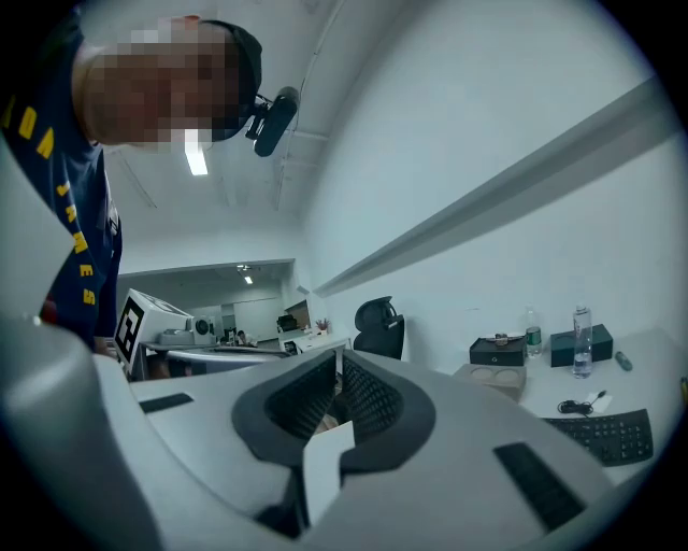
The camera is separated from the point at x=349, y=150 by 1.3 m.
The image puts the point at x=251, y=328 at a depth of 3.9 m.
From the lens, the point at x=401, y=170 is about 0.8 m away.
The estimated depth of the point at x=406, y=283 from the camera is 1.1 m.
The point at x=248, y=310 sits 4.0 m from the camera.
